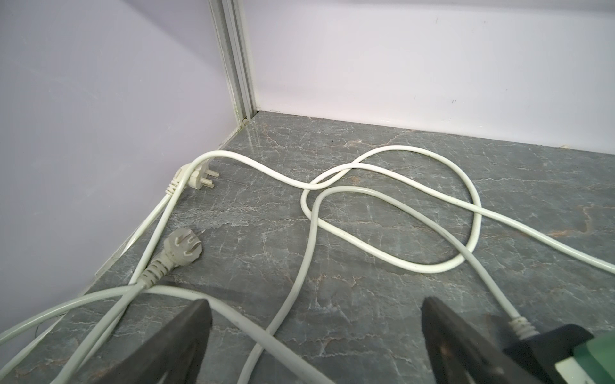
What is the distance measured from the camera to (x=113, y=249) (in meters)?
0.272

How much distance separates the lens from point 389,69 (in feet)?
1.217

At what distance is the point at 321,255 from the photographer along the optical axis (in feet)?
0.728

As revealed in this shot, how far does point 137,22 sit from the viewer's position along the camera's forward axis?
0.849 ft

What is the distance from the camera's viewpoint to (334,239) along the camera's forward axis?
23.5cm

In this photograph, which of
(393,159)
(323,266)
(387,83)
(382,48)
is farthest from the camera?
(387,83)

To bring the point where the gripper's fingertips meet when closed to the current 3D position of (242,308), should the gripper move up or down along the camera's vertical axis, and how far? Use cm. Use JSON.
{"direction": "down", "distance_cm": 4.7}

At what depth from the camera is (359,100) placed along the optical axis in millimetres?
413

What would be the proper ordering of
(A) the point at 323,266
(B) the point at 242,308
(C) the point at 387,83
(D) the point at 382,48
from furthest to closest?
(C) the point at 387,83 → (D) the point at 382,48 → (A) the point at 323,266 → (B) the point at 242,308

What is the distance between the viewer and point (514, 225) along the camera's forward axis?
22.9 centimetres

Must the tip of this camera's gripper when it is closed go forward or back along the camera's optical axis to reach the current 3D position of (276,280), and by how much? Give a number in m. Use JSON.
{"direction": "forward", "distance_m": 0.111}

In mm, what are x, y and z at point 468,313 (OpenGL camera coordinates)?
(132, -99, -182)

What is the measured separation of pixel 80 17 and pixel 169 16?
0.110 meters

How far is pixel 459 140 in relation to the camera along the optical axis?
361mm

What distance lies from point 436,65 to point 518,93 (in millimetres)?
135

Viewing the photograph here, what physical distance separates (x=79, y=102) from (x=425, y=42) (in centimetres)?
45.1

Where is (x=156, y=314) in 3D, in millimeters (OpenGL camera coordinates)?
(-134, -102, -186)

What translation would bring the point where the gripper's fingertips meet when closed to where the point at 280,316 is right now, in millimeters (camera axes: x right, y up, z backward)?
(-25, -48, -85)

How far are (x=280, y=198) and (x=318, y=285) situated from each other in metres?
0.115

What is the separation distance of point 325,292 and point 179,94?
1.095 feet

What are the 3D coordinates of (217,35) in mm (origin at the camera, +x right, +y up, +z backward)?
(-165, 251, -379)

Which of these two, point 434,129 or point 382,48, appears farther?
point 434,129

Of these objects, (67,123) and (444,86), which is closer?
(67,123)

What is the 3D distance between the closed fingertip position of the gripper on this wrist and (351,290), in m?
0.115

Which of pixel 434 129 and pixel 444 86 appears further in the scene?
pixel 434 129

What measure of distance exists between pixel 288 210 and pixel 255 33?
321mm

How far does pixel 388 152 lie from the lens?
0.342 m
